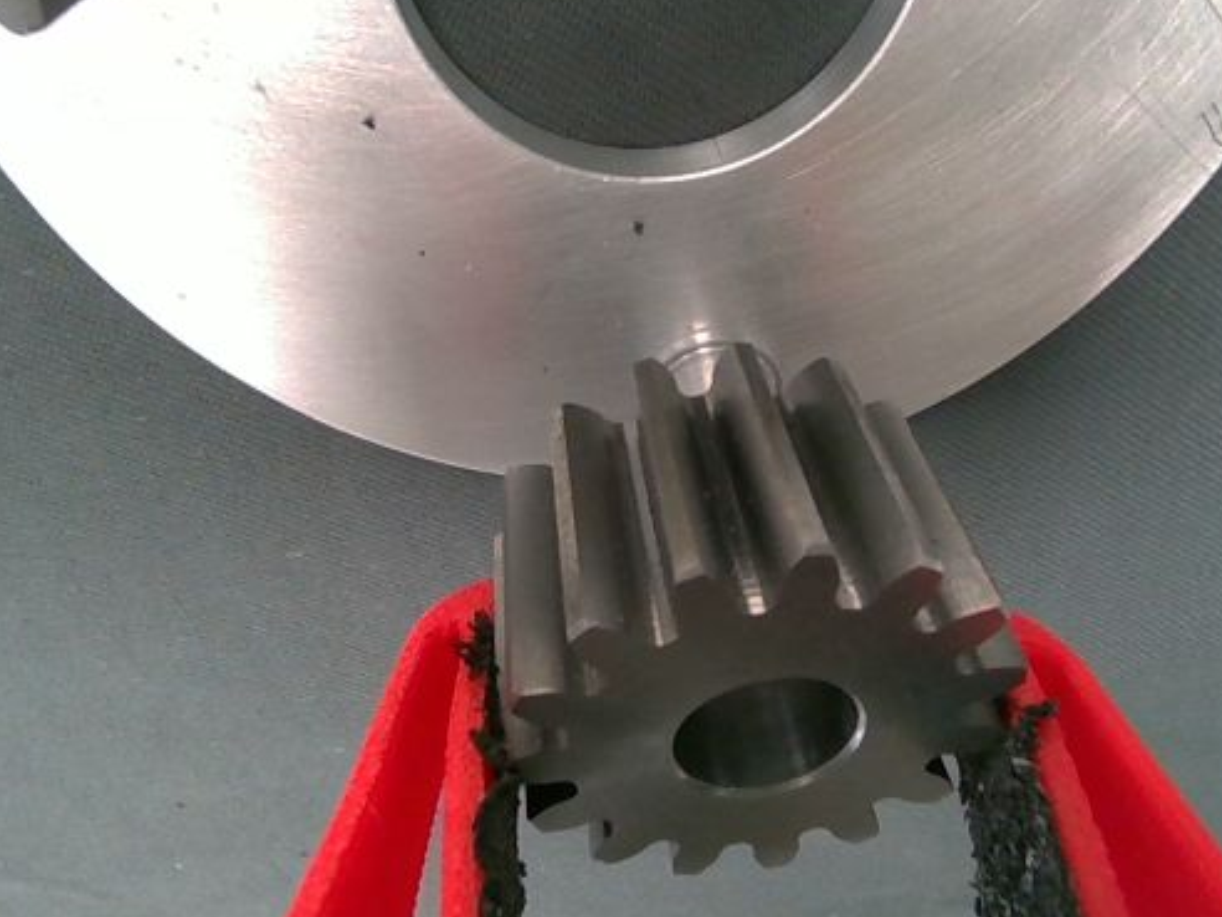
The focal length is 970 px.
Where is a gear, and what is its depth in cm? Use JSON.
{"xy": [753, 629], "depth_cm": 6.8}
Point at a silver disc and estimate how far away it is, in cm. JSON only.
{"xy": [239, 130], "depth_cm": 9.2}
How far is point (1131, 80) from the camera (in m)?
0.098
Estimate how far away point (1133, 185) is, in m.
0.104
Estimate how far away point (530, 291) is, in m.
0.106
